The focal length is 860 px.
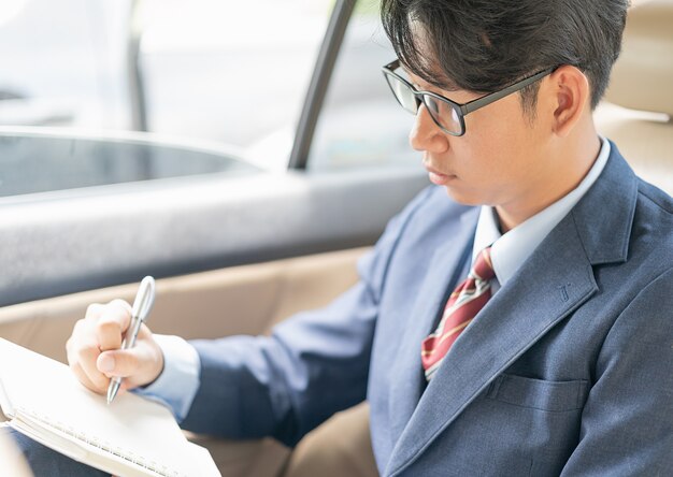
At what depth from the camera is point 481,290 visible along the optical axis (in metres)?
1.28

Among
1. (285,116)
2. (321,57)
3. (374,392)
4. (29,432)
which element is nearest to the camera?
(29,432)

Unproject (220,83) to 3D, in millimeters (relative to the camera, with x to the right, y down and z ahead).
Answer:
(-420, -565, 3133)

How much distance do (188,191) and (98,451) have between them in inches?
35.5

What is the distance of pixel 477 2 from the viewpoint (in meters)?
1.05

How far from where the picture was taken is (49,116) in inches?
85.3

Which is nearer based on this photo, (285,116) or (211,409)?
(211,409)

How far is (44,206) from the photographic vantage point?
170 cm

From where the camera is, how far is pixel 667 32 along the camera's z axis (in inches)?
51.8

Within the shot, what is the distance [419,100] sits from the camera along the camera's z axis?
1161 millimetres

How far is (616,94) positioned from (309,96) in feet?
2.89

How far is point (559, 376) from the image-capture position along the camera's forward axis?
112 cm

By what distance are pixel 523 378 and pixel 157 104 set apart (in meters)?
1.80

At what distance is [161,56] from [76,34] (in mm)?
515

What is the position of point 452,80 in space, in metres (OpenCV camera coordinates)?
(0.15, -0.20, 1.10)

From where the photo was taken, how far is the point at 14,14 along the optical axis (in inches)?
80.0

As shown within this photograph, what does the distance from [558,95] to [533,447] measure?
0.46m

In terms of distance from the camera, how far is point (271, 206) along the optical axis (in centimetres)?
194

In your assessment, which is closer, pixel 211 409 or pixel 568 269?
pixel 568 269

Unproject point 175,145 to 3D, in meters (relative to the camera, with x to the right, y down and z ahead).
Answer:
(-0.38, -0.22, 2.03)

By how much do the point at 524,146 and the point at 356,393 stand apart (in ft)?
2.15

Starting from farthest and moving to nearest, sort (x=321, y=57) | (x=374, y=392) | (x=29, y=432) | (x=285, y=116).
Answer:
(x=285, y=116), (x=321, y=57), (x=374, y=392), (x=29, y=432)
